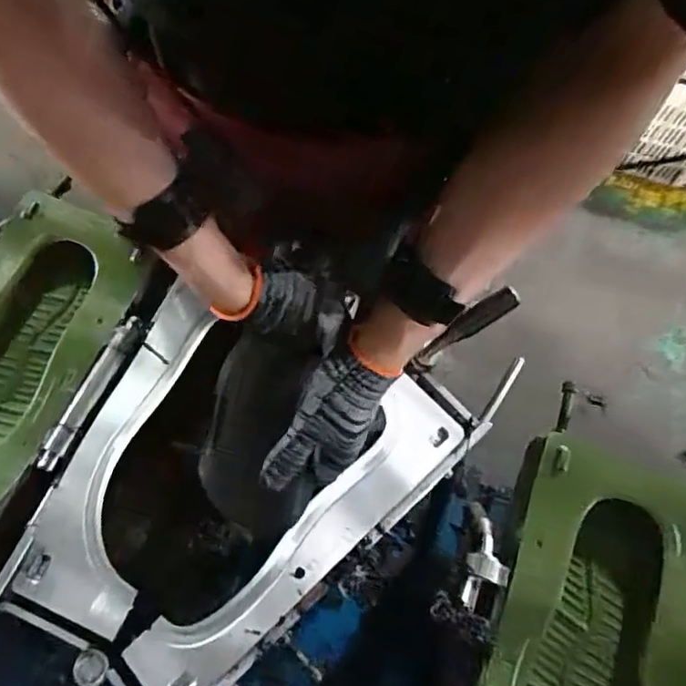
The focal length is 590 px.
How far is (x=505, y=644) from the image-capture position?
1.708ft

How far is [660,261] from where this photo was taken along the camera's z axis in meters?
1.86

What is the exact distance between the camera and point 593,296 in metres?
1.93

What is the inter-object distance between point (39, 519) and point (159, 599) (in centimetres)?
19.0

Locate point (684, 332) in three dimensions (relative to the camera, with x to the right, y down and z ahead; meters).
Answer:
(0.940, -0.028, 1.741)

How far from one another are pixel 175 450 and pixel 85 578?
220 mm

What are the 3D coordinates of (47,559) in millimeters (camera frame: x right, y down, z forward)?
(-255, 186, 480)

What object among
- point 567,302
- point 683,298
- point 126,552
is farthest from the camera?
point 567,302

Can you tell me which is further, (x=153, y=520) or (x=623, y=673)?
(x=153, y=520)

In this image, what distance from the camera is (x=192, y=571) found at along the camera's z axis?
634 mm

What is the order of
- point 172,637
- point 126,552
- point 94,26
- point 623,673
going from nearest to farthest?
point 94,26, point 172,637, point 623,673, point 126,552

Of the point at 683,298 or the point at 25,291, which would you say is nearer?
the point at 25,291

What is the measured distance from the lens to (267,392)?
0.53 metres

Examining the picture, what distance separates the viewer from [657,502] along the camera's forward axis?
1.991ft

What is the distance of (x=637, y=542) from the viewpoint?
0.58 m

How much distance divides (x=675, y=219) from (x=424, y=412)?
1648mm

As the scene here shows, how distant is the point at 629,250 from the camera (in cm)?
191.2

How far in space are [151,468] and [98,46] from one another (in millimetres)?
461

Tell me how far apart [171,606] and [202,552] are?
0.206 ft

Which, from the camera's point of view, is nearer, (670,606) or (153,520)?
(670,606)

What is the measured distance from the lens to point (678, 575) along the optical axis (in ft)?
1.86

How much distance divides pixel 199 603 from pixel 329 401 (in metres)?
0.32

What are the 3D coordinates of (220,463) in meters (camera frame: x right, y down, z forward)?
(-0.112, 0.108, 0.515)
